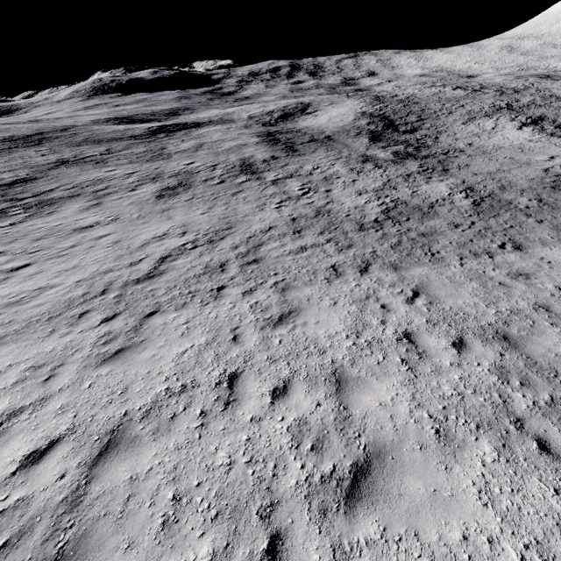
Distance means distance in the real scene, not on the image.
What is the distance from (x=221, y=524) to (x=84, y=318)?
721cm

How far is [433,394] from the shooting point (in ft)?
16.7

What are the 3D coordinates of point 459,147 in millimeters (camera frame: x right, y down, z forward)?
(19491, -14440, 30500)

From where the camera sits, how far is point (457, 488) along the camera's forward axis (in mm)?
3725

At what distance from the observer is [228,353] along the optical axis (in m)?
6.46

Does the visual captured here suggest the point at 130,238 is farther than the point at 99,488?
Yes

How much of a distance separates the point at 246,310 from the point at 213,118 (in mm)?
60403

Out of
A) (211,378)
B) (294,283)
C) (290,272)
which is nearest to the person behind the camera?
(211,378)

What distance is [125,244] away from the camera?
13.6 m

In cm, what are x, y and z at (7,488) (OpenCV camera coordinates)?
(-403, 307, 414)

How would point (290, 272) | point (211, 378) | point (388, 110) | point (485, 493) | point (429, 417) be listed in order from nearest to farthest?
point (485, 493) < point (429, 417) < point (211, 378) < point (290, 272) < point (388, 110)

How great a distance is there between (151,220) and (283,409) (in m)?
15.2

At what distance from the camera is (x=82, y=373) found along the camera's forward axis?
20.4 ft

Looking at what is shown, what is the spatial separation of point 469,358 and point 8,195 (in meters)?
33.1

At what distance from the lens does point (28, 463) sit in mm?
4465

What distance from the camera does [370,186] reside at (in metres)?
20.1

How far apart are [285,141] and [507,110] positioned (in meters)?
34.8

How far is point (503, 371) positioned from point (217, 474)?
5577 millimetres

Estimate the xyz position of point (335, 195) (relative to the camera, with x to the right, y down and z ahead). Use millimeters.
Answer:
(3683, -5746, 18859)

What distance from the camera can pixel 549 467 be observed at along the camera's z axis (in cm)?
388

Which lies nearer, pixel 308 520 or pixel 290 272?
pixel 308 520

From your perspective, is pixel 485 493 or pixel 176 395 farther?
pixel 176 395

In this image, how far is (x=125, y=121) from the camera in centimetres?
6762
